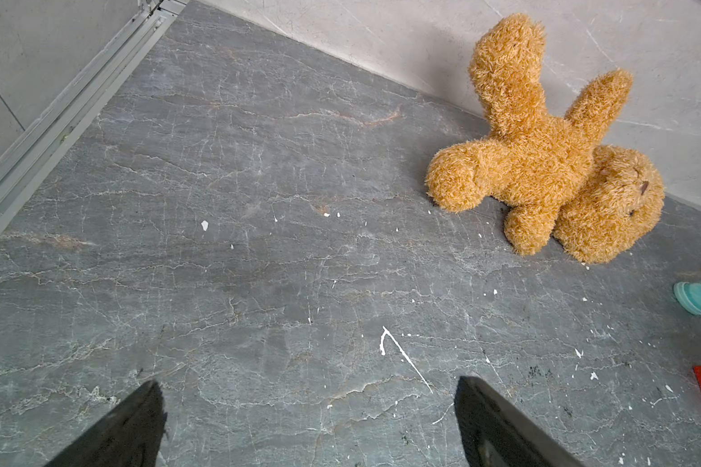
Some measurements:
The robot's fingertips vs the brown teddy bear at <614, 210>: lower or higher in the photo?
In the photo, the robot's fingertips appear lower than the brown teddy bear at <614, 210>.
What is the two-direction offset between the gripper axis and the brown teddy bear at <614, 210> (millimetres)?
Move 342 mm right and 46 mm down.
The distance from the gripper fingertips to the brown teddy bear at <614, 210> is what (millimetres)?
My estimate: 426 mm.
